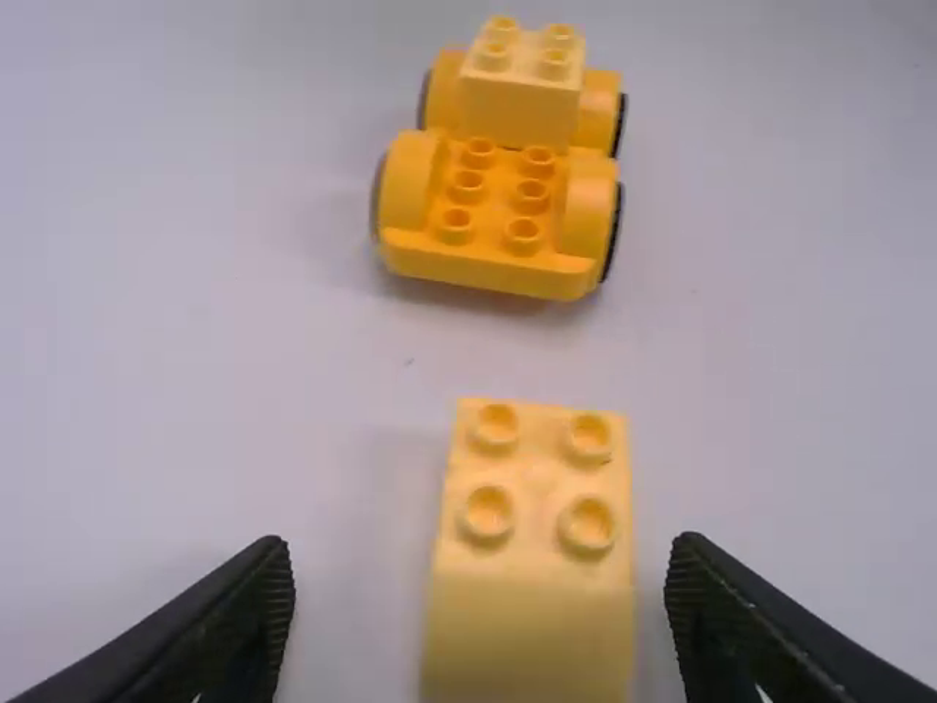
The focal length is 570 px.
1. How should I move, left or right, to get my gripper in line with the yellow brick seen at [521, 85]? Use a full sentence.
Aligning the TCP with the yellow brick seen at [521, 85] requires a shift to the right.
2. Along the tool's pointing axis, how far past the tip is the yellow brick seen at [521, 85]? Use a full sentence.
The axial distance from the jaws to the yellow brick seen at [521, 85] is 96 mm.
3. Vertically, in the tool's frame, how far is it from the tool tip's line to the yellow brick seen at [521, 85]? Use a full sentence.
In the gripper frame, the yellow brick seen at [521, 85]'s up/down displacement from the approach line is 71 mm up.
